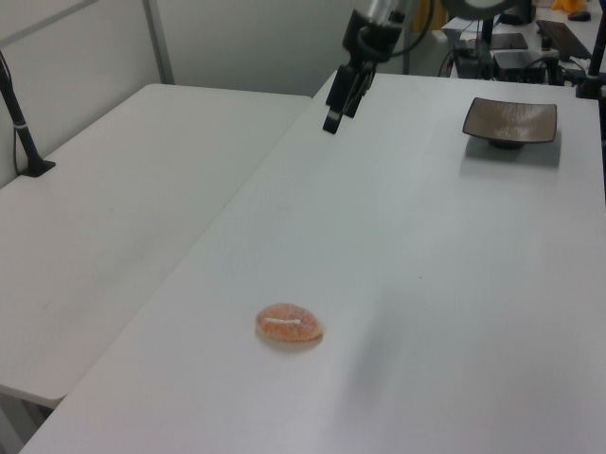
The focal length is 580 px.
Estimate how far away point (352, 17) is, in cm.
81.6
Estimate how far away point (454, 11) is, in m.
0.707
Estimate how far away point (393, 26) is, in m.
0.805
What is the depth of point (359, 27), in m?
0.804
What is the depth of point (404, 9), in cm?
77.9
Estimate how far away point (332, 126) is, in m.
0.860
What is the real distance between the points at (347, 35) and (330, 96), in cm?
9.1
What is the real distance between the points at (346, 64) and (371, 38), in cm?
6.3
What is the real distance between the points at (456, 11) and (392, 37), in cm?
12.1
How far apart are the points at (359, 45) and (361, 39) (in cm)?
0.9
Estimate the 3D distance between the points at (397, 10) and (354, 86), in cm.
12.3
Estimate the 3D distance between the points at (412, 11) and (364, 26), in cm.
6.8
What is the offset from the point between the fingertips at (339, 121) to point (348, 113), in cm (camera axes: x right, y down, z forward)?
1.8, -1.9, 3.4
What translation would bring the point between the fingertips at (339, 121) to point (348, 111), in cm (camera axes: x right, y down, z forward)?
1.8, -2.3, 3.2
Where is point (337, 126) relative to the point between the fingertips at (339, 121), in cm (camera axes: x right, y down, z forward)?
-0.6, 1.6, -4.8
